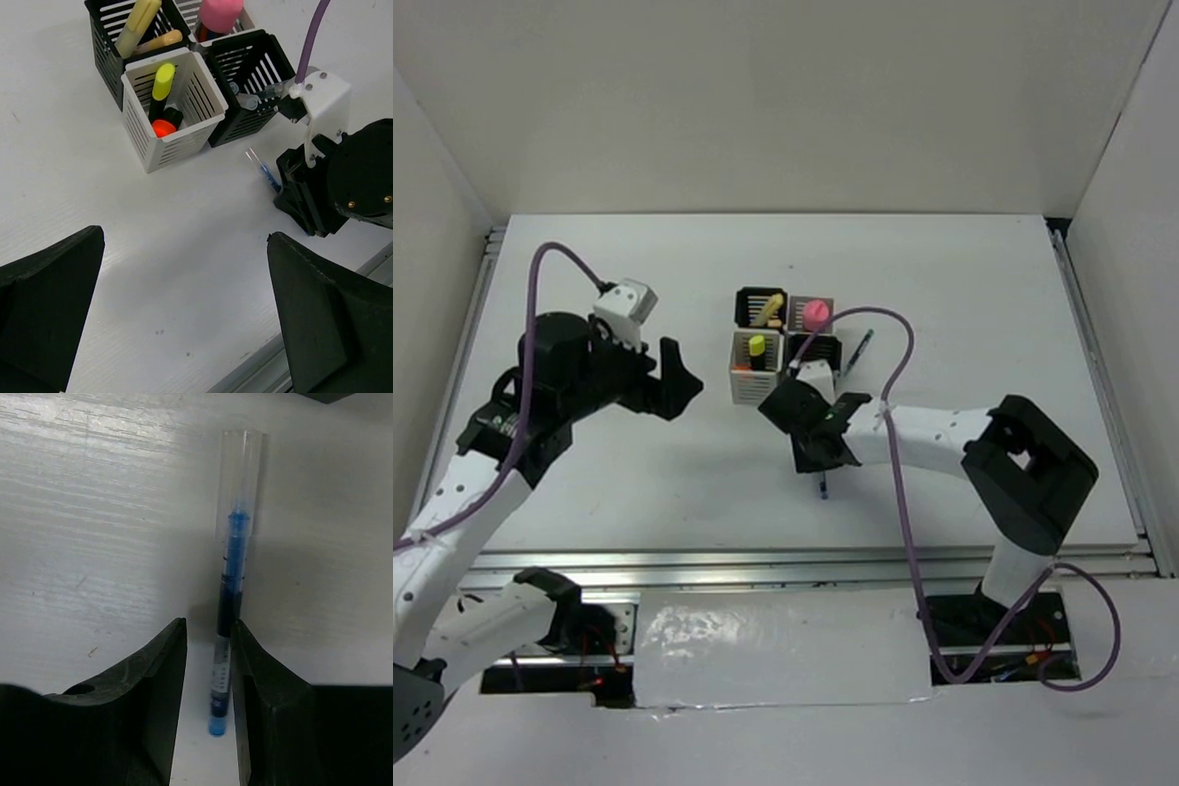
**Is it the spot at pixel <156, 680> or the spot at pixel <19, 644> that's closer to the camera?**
The spot at pixel <156, 680> is nearer the lens.

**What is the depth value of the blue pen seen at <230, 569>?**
Roughly 14.6 cm from the viewpoint.

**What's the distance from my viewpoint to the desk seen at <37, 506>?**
It's 14.4 cm away.

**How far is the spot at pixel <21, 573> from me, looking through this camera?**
15.4 cm or so.

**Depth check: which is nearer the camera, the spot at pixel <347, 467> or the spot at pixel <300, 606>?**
The spot at pixel <347, 467> is closer.

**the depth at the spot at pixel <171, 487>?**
Somewhere near 13.9 cm.

